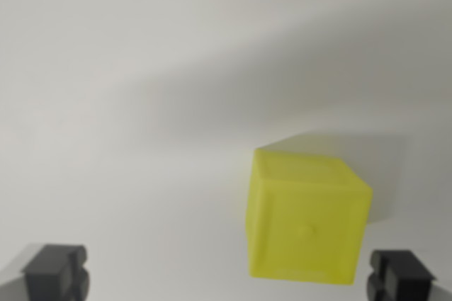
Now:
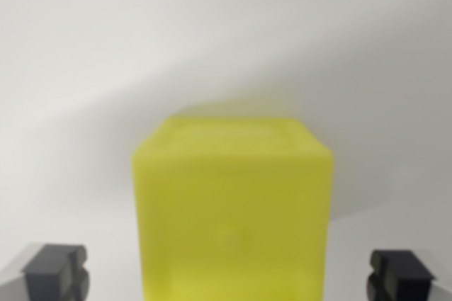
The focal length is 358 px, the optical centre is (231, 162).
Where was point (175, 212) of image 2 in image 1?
[280, 213]
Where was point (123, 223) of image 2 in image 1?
[214, 216]
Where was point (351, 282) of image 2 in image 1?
[362, 269]
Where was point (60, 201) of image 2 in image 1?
[174, 197]
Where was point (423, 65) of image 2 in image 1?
[424, 131]
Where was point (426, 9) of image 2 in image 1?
[429, 98]
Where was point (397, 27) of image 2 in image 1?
[410, 107]
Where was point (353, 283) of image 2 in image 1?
[364, 270]
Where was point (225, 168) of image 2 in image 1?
[312, 192]
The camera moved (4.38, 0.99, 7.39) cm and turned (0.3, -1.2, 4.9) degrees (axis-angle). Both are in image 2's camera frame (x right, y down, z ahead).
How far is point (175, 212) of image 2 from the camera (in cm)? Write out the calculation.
In image 1: (280, 213)
Lens distortion: small
Corrected for the turn = (280, 213) rotated by (-0.3, 1.2, -4.9) degrees = (292, 210)
Shift in x = 292 - 175 = 117 px
Pixels from centre = 292 - 231 = 61 px
Depth = (focal length × move right - pixels from centre × move ahead) / shift = (358 × 4.38 - 61 × 7.39) / 117 = (1568.04 - 450.79) / 117 = 1117.25 / 117 = 9.5 cm
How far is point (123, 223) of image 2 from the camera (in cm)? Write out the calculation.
In image 1: (214, 216)
Lens distortion: small
Corrected for the turn = (214, 216) rotated by (-0.3, 1.2, -4.9) degrees = (226, 219)
Shift in x = 226 - 123 = 103 px
Pixels from centre = 226 - 231 = -5 px
Depth = (focal length × move right - pixels from centre × move ahead) / shift = (358 × 4.38 - (-5) × 7.39) / 103 = (1568.04 - (-36.95)) / 103 = 1604.99 / 103 = 15.6 cm
